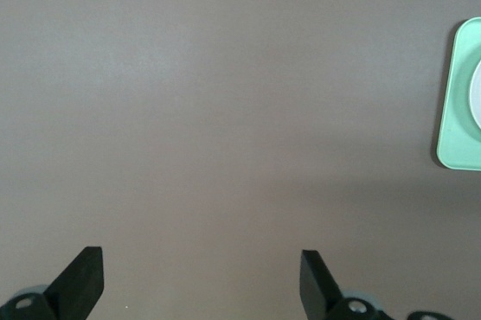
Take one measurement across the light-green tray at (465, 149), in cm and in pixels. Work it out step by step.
Actual size ~ 26.0 cm
Opposite edges: (467, 22), (467, 169)
Size in the image = 169 - 22 = 147 px
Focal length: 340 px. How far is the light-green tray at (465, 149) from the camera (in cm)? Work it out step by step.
Depth = focal length * actual size / size in the image = 340 * 26.0 / 147 = 60.1 cm
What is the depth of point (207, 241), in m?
0.649
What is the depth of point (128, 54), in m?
0.604
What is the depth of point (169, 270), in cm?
65.9
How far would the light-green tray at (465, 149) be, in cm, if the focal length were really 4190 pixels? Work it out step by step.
Depth = focal length * actual size / size in the image = 4190 * 26.0 / 147 = 741.1 cm
